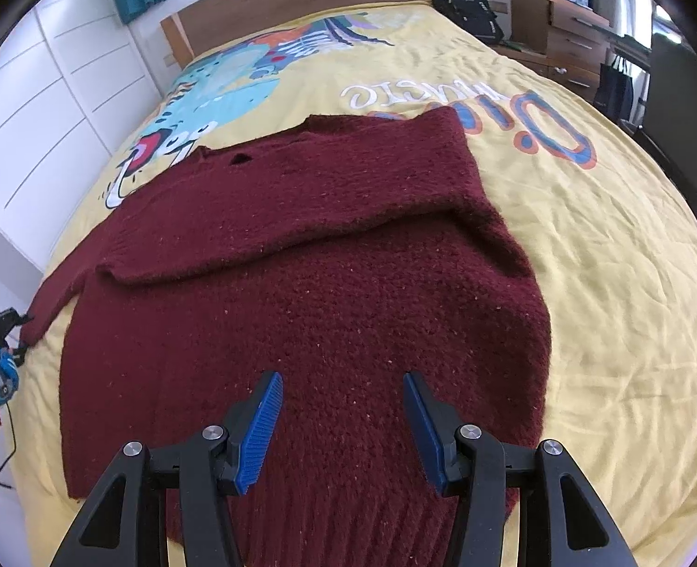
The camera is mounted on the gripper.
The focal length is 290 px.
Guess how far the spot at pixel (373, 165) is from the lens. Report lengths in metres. About 0.25 m
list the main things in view dark red sweater, yellow printed bedspread, black gripper fingers with blue pads, wooden drawers, dark bag
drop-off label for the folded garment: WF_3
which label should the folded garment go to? The folded garment should go to WF_3.
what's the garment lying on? a yellow printed bedspread
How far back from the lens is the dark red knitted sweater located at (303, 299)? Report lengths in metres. About 0.20 m
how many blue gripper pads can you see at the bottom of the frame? two
